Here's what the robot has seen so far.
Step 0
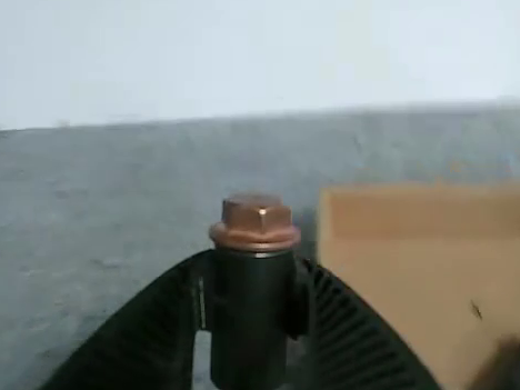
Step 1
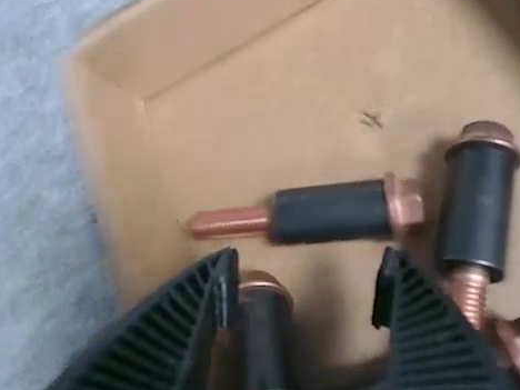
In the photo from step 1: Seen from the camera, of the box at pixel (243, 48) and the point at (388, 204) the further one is the box at pixel (243, 48).
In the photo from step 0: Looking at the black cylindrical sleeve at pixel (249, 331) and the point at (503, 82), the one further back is the point at (503, 82).
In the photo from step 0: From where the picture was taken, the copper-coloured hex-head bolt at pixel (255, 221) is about 11 cm away.
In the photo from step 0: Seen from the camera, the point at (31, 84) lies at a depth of 42 cm.
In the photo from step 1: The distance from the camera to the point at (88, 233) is 21 cm.
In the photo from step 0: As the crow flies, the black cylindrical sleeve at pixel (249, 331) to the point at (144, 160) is 32 cm.
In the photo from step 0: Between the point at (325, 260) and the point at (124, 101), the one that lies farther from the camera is the point at (124, 101).
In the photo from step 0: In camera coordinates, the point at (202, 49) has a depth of 40 cm.
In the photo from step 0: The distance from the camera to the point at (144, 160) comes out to 41 cm.
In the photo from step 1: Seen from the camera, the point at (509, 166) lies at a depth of 14 cm.
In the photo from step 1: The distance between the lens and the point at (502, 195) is 14 cm.
